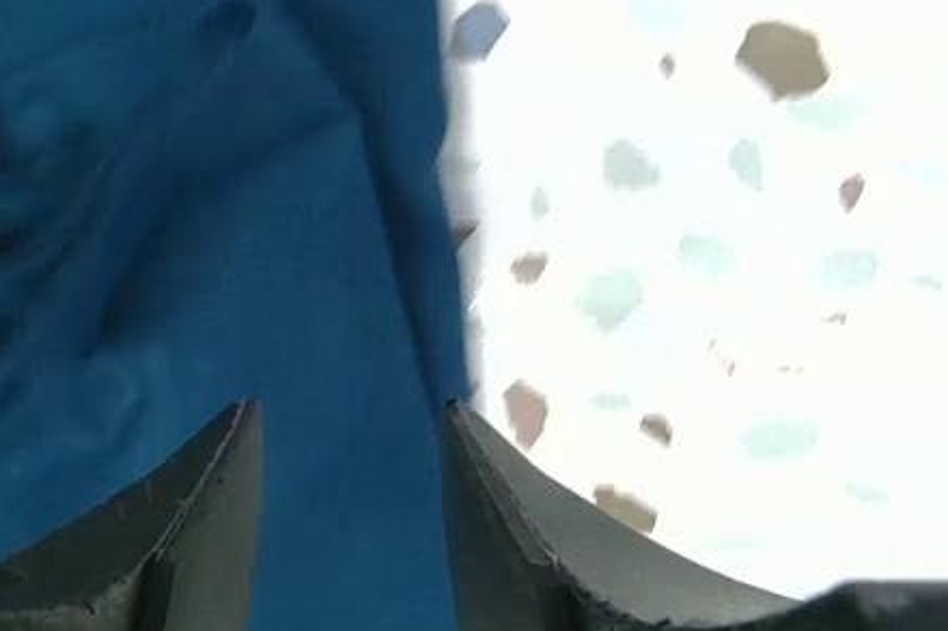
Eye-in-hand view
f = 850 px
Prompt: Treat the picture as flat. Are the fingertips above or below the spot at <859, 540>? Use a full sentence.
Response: The fingertips appear above the spot at <859, 540> in the picture.

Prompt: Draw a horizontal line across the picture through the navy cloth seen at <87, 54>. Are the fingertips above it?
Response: No.

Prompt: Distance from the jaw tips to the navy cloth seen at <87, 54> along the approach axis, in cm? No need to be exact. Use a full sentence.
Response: In the gripper's forward direction, the gap from the tips to the navy cloth seen at <87, 54> measures 12 centimetres.

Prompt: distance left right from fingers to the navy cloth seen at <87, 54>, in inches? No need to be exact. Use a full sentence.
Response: The left/right gap between the gripper fingers and the navy cloth seen at <87, 54> measures 3 inches left.

